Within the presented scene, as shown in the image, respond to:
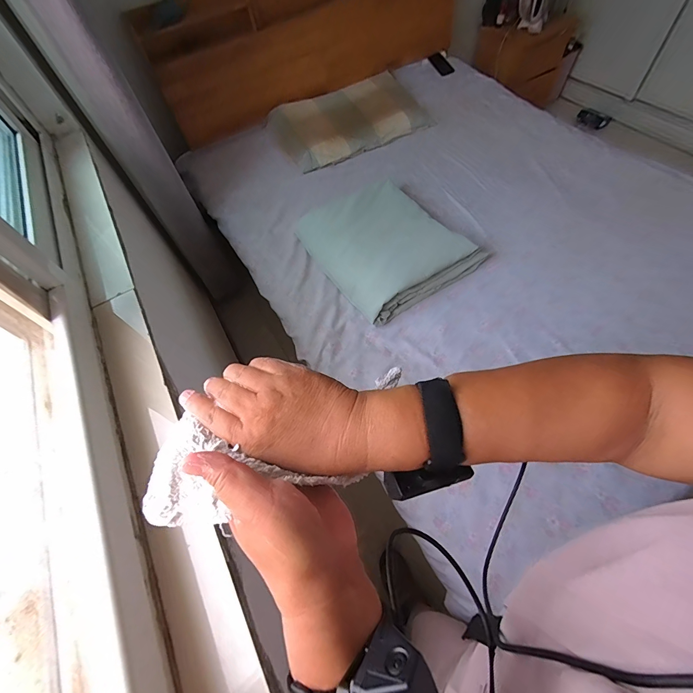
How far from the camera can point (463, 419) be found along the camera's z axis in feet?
0.778

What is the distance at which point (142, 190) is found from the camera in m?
1.155

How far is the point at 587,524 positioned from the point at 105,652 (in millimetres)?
836

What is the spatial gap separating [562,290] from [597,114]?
1732 mm

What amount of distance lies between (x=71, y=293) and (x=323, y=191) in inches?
38.84

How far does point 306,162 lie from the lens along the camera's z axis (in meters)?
1.413

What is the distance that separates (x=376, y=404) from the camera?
24.6 centimetres

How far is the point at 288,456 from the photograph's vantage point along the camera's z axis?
0.788 feet

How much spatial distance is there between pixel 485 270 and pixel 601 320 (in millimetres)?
352

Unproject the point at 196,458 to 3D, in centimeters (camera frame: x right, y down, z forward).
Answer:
(-9.1, 6.8, 20.9)

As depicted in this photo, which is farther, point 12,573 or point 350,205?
point 350,205

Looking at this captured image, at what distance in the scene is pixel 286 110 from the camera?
4.739 ft

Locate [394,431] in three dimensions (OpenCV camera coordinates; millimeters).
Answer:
(33, 58, 235)

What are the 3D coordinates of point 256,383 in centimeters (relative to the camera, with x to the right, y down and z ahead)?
(-6.8, 2.8, 26.0)

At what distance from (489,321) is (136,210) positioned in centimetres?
122.7

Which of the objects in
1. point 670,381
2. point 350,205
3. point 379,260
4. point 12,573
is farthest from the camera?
point 350,205

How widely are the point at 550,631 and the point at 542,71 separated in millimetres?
2644

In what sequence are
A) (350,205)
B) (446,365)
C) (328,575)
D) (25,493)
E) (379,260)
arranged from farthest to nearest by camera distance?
(350,205) > (379,260) > (446,365) > (25,493) > (328,575)

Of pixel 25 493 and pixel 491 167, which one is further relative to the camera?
pixel 491 167

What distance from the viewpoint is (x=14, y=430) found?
1.778 ft

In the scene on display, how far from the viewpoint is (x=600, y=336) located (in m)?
0.965

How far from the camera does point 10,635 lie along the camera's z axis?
403mm

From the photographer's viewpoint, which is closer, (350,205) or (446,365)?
(446,365)
